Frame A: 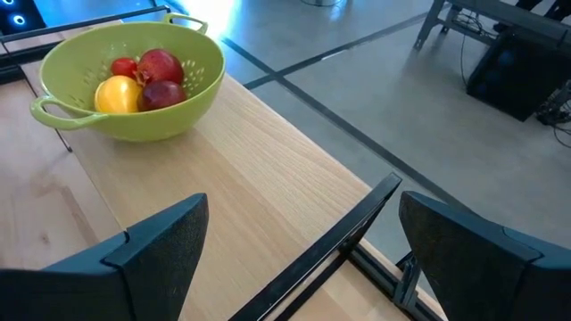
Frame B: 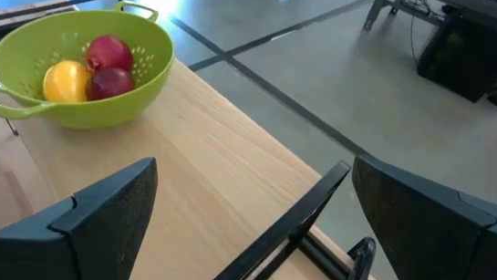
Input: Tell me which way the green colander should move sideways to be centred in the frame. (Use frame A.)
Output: right
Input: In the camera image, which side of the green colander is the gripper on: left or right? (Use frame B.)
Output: right
